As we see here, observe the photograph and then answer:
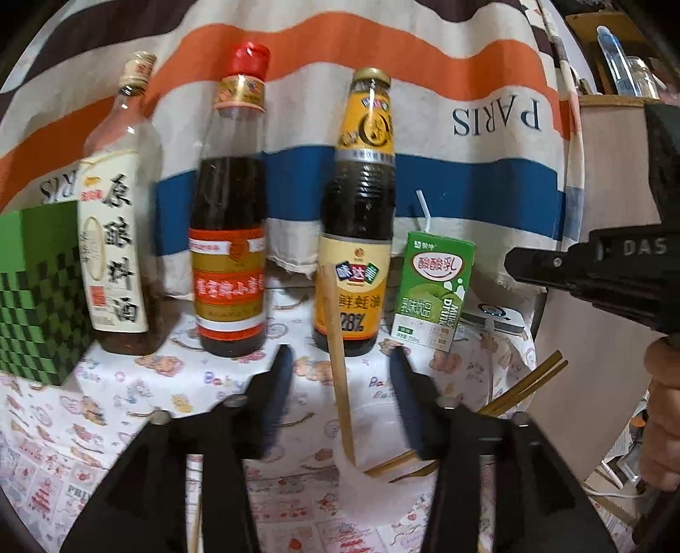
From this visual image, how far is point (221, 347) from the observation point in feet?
0.628

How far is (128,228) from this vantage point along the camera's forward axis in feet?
0.457

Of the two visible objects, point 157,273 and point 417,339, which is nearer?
point 157,273

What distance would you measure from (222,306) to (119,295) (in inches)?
3.49

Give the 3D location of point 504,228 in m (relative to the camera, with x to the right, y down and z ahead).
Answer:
(0.152, -0.051, 0.200)

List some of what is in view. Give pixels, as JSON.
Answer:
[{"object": "worktop", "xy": [127, 408]}, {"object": "white cup", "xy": [358, 474]}, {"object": "wooden chopstick", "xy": [338, 365]}]

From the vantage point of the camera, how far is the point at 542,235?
0.180 meters

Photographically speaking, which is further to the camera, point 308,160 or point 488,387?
point 488,387

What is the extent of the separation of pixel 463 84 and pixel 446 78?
2.2cm

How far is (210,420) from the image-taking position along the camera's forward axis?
0.066 meters

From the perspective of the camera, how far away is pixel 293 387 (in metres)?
0.190

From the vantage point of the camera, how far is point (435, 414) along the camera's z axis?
0.070m

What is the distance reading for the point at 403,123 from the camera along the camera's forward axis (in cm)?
21.3

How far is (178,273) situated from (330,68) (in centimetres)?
21.9

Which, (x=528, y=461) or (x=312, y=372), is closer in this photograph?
(x=528, y=461)

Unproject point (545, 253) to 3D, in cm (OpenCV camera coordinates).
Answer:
(11.6, -1.7, 11.1)

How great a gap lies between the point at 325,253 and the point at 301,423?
148mm

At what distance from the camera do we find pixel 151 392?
0.492 feet
